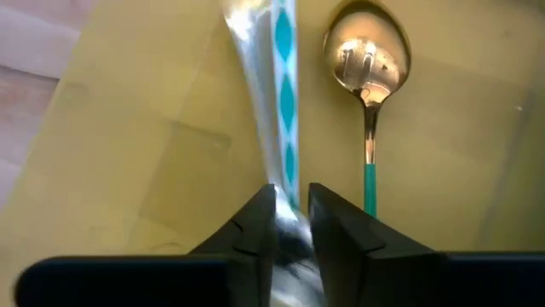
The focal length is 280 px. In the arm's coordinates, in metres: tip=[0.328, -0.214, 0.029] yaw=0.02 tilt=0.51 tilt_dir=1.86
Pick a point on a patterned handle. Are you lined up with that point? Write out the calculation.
Patterned handle: pixel (288, 192)
Spot straight below the gripper: (301, 197)
Offset right in the image ≈ -0.006 m
Offset up in the image ≈ 0.002 m
Image right, in the arm's axes = (cos(yaw), sin(yaw)) = (cos(0.02), sin(0.02)) = (1.000, 0.020)
Image up, in the arm's axes = (-sin(yaw), cos(yaw)) = (-0.020, 1.000)
Move = offset right * image right + offset up * image up = -0.006 * (1.000, 0.020) + 0.002 * (-0.020, 1.000) = (-0.006, 0.002) m
Goal = tip + move = (0.328, -0.214) + (-0.006, 0.002) = (0.322, -0.212) m
Distance to move = sqrt((-0.006)^2 + 0.002^2) = 0.006 m
Lined up (within 0.02 m)? 0.006 < 0.02, so yes
